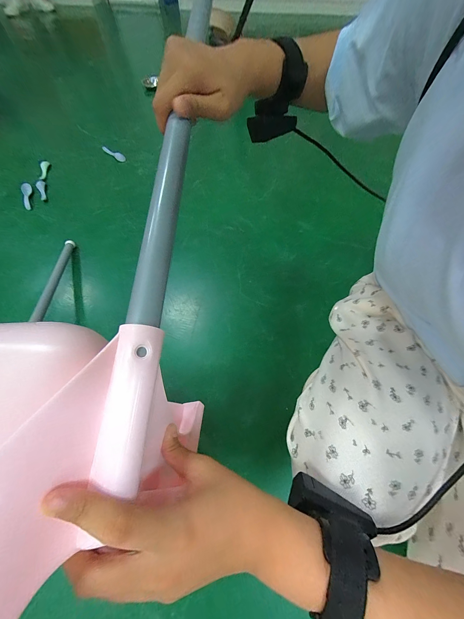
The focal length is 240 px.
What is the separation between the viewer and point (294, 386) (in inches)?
24.49

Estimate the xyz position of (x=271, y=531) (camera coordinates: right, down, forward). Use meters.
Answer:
(0.028, 0.157, 0.171)

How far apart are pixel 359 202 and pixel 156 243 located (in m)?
1.052

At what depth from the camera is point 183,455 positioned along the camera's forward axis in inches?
8.01

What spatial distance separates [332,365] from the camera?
0.348m

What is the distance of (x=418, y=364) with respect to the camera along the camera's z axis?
12.28 inches

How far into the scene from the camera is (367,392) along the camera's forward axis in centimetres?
28.9

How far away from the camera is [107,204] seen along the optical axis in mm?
981

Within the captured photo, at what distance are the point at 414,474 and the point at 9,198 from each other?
1506mm

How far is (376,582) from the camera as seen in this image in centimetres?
15.5

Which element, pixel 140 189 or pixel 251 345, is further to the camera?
pixel 140 189

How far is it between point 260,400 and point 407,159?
0.540 m

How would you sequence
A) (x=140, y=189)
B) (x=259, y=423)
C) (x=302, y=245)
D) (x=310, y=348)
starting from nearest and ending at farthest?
1. (x=259, y=423)
2. (x=310, y=348)
3. (x=302, y=245)
4. (x=140, y=189)

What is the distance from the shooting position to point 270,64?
0.266 meters

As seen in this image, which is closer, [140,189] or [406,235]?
[406,235]

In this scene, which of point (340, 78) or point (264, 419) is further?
point (264, 419)

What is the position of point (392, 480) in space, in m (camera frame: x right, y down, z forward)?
(0.160, 0.170, 0.241)

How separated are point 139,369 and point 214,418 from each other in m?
0.467

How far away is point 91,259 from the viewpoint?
86.7cm

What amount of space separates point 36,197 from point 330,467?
1.361 m

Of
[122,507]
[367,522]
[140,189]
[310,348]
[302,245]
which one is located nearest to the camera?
[122,507]

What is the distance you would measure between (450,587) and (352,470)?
0.092 m

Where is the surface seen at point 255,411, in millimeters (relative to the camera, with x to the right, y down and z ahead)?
(57, 252, 595)
